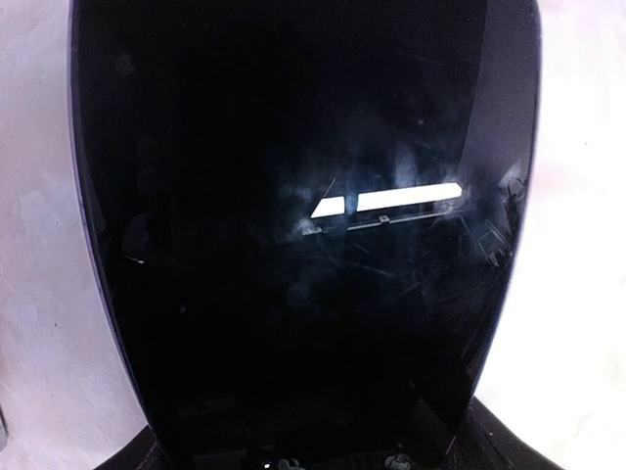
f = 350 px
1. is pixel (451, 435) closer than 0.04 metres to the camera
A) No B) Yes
A
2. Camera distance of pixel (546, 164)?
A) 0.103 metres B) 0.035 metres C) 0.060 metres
A
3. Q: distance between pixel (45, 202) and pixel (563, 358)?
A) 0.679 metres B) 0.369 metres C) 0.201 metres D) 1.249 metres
C
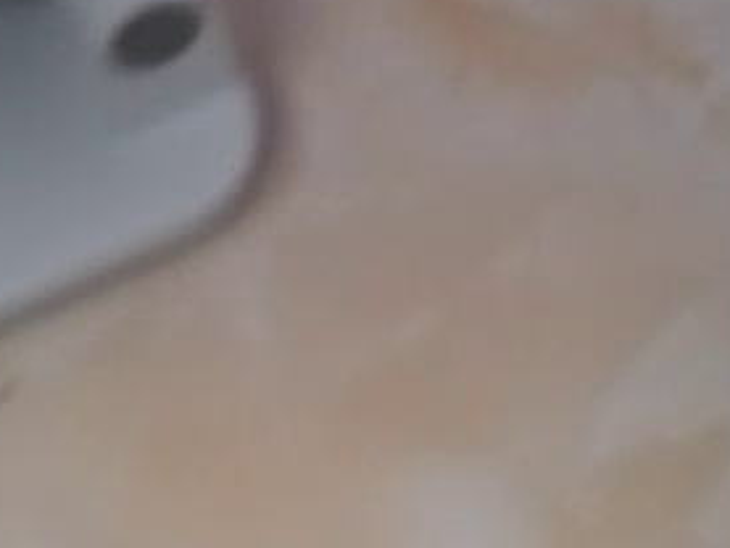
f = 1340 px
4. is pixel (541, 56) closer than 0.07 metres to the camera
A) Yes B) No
B
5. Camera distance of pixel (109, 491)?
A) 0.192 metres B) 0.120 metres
B
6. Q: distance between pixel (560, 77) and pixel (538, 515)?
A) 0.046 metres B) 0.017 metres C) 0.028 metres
A
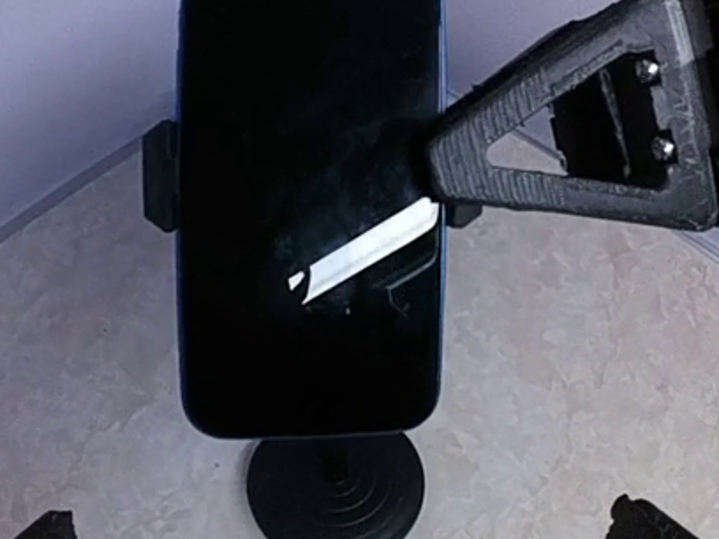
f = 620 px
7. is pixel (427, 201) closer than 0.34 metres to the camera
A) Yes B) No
A
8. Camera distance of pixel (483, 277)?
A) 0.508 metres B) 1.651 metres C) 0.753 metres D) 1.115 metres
A
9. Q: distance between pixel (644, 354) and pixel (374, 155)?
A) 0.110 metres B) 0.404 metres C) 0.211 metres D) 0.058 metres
B
